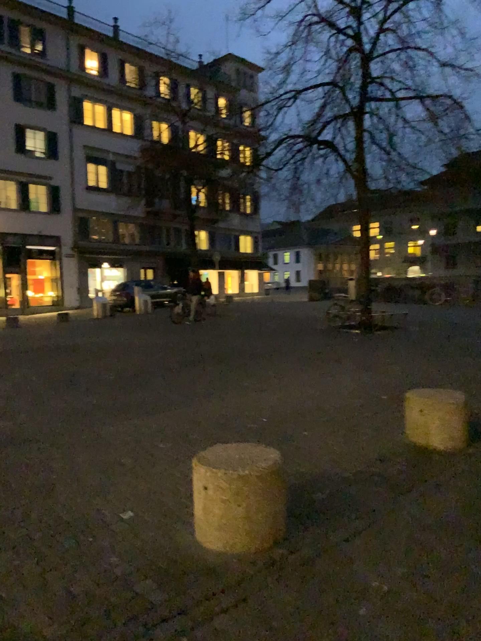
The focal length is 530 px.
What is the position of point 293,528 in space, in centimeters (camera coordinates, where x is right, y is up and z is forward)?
(29, -116, 287)

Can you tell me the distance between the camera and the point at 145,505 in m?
3.16

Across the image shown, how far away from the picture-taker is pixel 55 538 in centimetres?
277

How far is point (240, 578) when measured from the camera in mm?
2381

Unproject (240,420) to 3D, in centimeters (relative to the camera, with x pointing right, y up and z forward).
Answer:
(1, -99, 489)

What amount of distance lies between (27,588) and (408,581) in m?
1.67

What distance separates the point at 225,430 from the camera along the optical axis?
461cm

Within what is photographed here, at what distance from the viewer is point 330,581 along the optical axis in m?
2.35

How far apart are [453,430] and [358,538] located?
1907mm

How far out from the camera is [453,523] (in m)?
2.93

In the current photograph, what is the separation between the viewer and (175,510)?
3.08 m

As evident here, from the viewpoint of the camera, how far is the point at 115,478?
11.8ft

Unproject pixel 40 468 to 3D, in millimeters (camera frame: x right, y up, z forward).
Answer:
(-1425, -1107, 3801)

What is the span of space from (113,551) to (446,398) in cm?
293

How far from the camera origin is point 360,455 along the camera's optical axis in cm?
402
